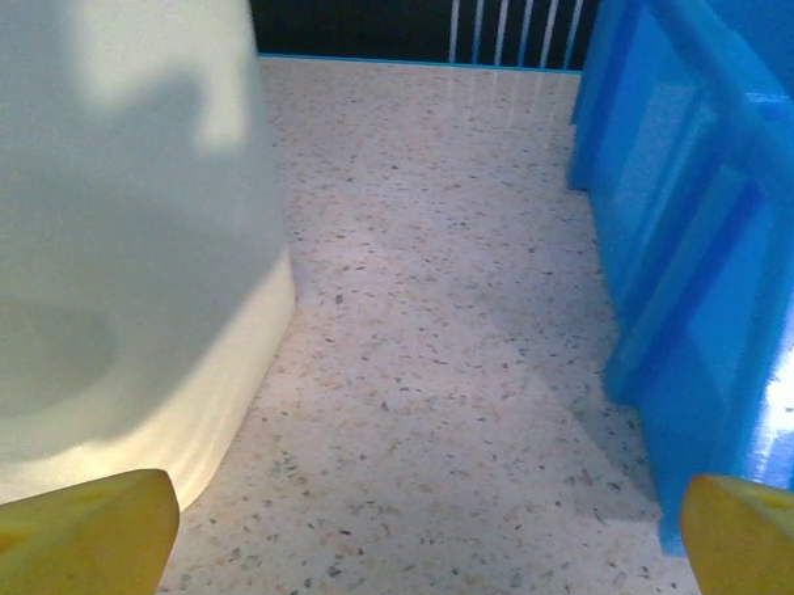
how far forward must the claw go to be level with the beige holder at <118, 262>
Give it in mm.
29 millimeters

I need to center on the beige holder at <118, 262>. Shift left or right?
left

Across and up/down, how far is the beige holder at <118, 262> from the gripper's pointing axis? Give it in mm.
left 64 millimeters, up 35 millimeters

